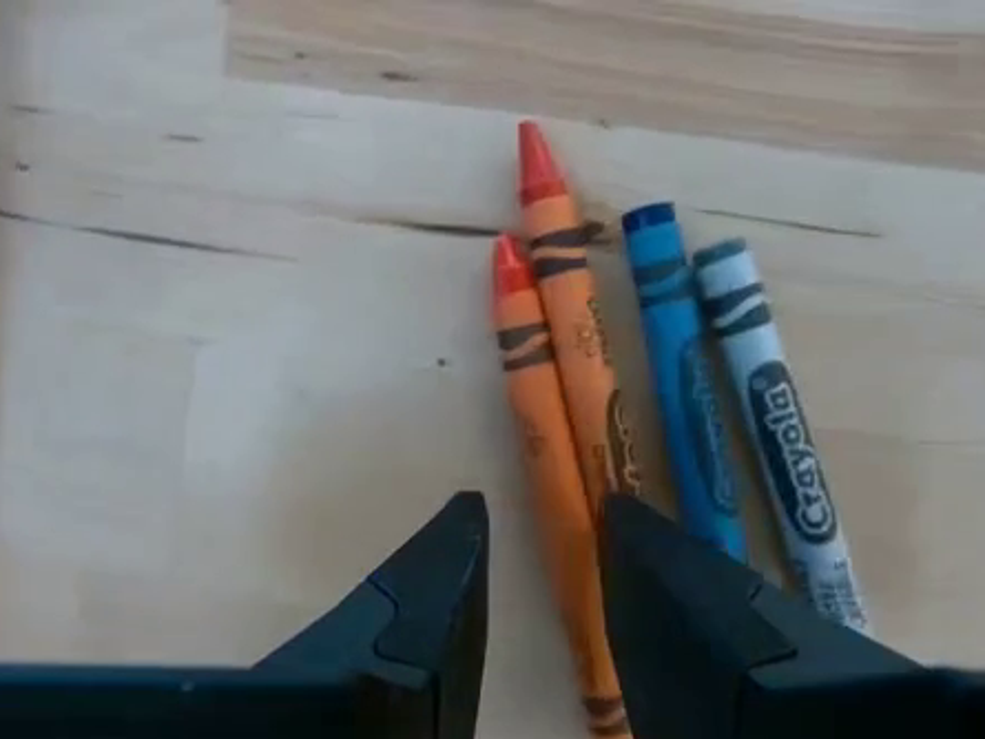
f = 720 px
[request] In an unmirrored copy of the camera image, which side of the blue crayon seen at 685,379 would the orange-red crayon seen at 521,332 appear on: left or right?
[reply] left
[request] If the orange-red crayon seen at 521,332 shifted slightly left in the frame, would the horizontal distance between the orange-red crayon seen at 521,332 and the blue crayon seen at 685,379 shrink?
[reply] no
